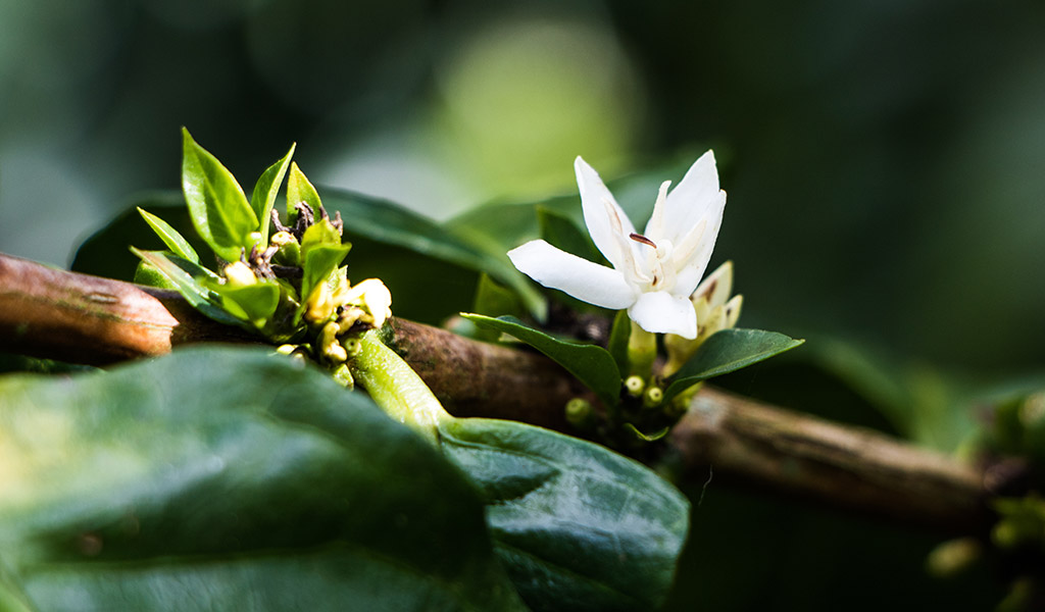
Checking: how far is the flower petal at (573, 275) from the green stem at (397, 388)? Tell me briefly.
Looks like 0.029 meters.
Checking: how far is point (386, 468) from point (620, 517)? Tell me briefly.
Looks like 0.031 meters.
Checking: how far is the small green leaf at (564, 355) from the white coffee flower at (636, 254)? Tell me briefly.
Looks like 0.018 meters.
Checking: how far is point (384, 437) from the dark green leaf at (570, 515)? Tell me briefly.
Looks like 0.028 meters.
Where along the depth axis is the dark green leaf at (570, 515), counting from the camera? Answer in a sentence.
It's about 0.130 meters away.
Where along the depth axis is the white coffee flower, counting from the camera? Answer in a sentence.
The camera is 0.151 meters from the white coffee flower.
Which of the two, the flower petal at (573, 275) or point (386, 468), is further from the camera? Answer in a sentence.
The flower petal at (573, 275) sits farther back.
